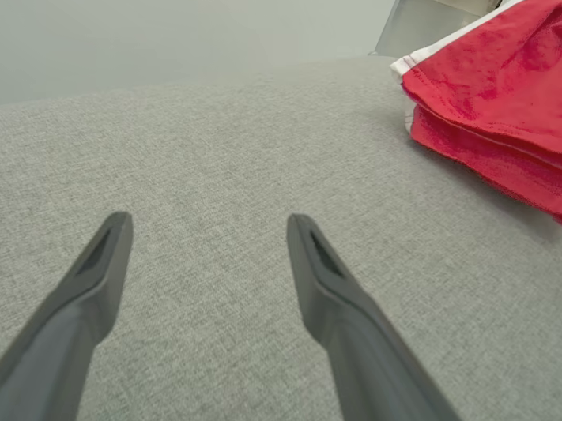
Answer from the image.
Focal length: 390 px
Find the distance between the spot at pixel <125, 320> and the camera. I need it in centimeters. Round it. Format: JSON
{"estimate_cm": 14}

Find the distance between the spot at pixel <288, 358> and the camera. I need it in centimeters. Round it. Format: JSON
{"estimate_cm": 15}

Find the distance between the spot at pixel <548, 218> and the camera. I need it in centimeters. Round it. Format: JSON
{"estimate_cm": 30}

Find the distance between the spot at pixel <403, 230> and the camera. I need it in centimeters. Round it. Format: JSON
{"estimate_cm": 23}

